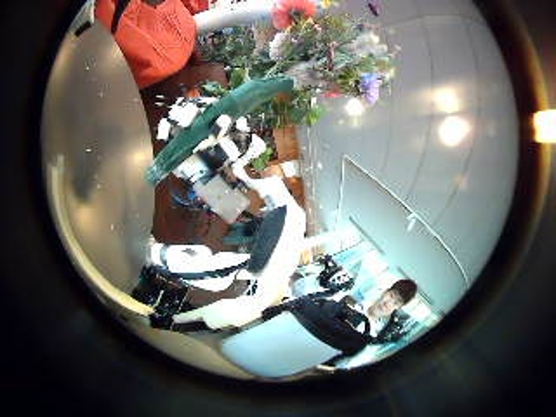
The nearer to the camera, of point column 247, row 105 and point column 228, row 240, is point column 247, row 105.
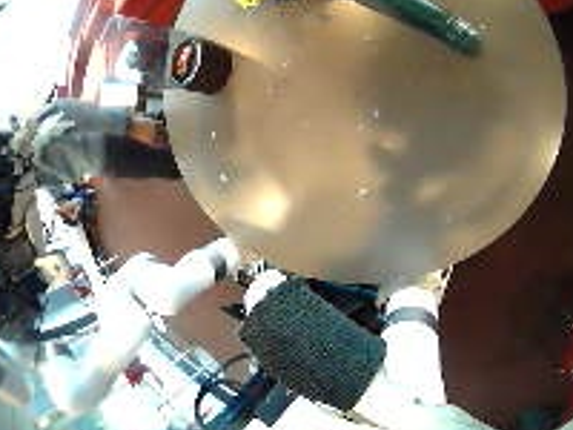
The nearer to the camera, of point column 382, row 98 and point column 270, row 127, is point column 382, row 98.
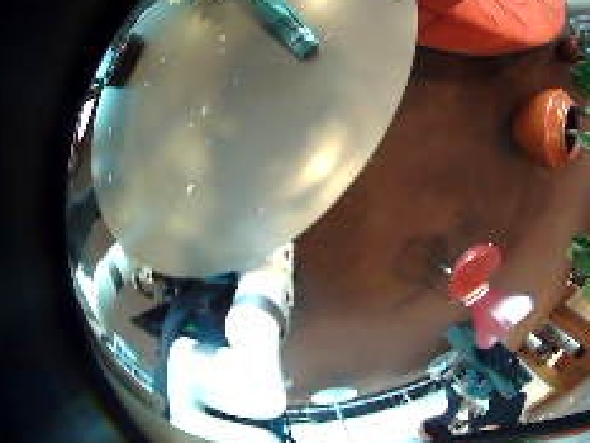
The nearer to the camera, of point column 406, row 307 and point column 305, row 206, is point column 305, row 206.
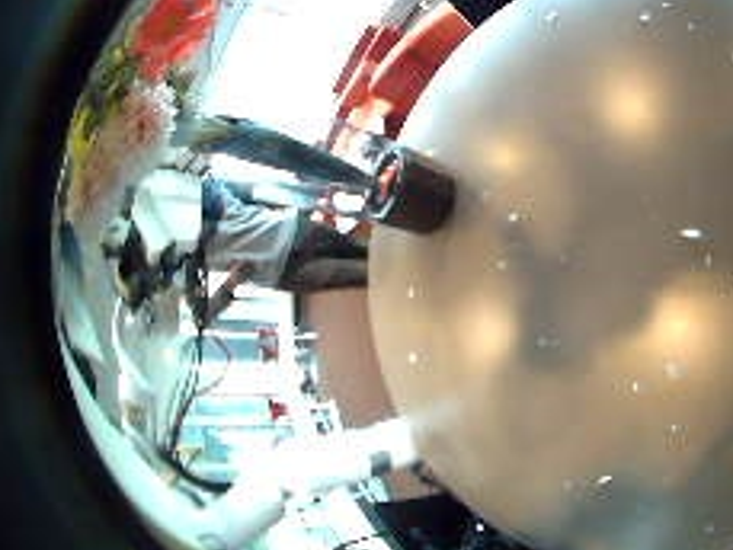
The nearer to the camera, of point column 526, row 321 and point column 360, row 161, is point column 526, row 321.
